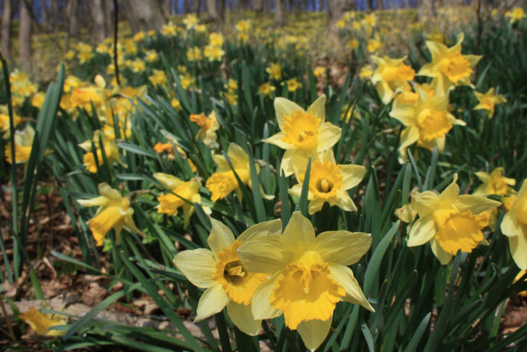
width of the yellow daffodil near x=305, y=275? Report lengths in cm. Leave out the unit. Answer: 7
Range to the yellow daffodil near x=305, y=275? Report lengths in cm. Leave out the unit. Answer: 27
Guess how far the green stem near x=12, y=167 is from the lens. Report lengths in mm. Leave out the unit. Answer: 517
